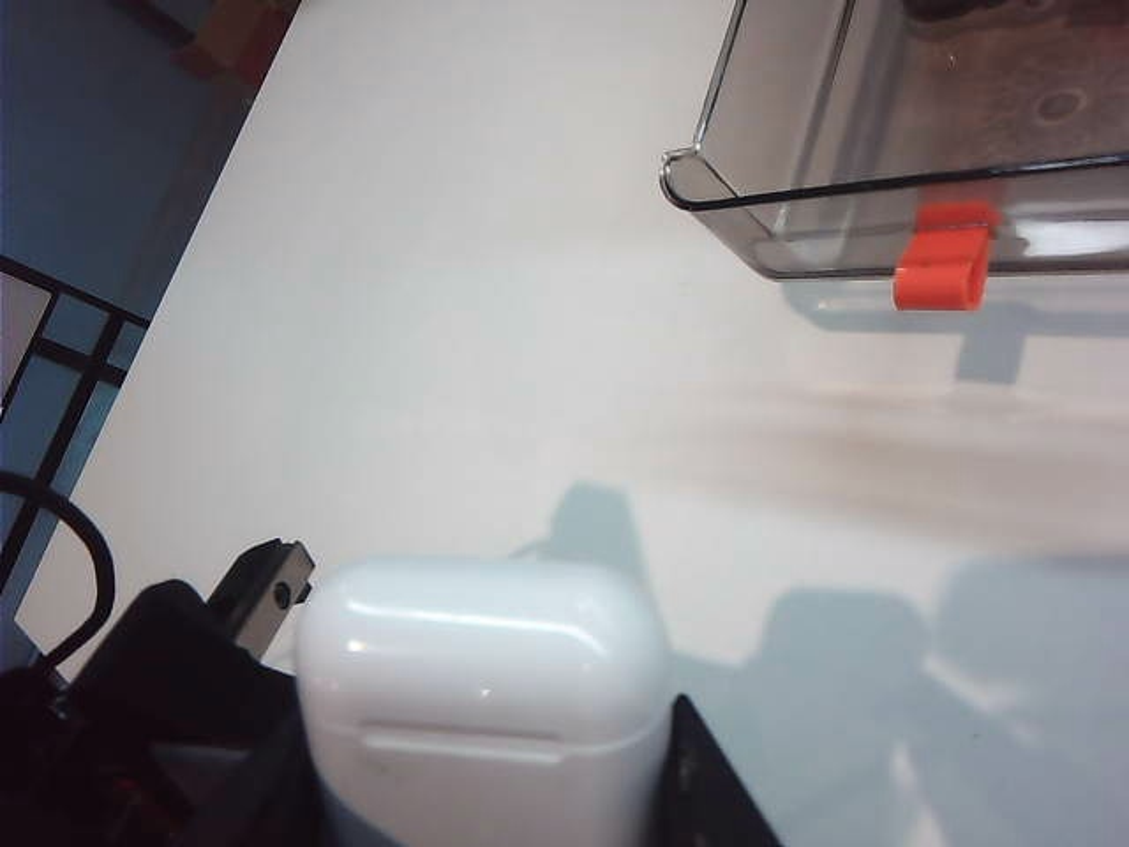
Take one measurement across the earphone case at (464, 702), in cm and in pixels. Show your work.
Real size ≈ 4.1 cm
Edge pixels: (300, 702), (672, 702)
Size in pixels = 672 − 300 = 372 px
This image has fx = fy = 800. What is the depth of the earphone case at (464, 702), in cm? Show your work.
Depth = focal length × real size ÷ size in pixels = 800 × 4.1 ÷ 372 = 8.8 cm
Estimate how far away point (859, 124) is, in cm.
28.5
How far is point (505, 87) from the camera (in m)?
0.452
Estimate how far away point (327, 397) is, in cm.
45.3
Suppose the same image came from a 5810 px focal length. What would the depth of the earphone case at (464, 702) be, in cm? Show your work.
Depth = focal length × real size ÷ size in pixels = 5810 × 4.1 ÷ 372 = 64.0 cm
